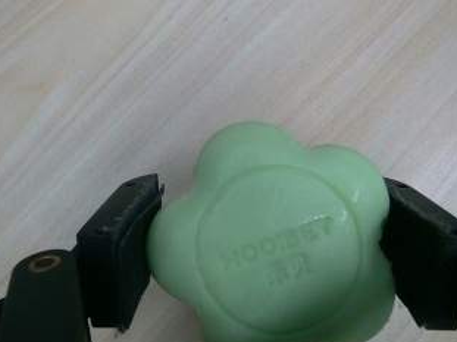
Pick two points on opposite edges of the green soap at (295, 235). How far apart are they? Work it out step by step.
Real size ≈ 5.8 cm
Endpoints: (147, 239), (379, 233)
Size in pixels = sqrt((379 - 147)^2 + (239 - 233)^2) = 232 px
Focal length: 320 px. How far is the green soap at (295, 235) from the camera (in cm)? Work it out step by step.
Distance from the camera = focal length * real size / size in pixels = 320 * 5.8 / 232 = 8.0 cm
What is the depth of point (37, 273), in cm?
6.2
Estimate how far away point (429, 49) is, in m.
0.140
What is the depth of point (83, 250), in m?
0.068
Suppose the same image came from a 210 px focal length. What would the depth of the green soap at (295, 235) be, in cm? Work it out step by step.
Distance from the camera = focal length * real size / size in pixels = 210 * 5.8 / 232 = 5.2 cm
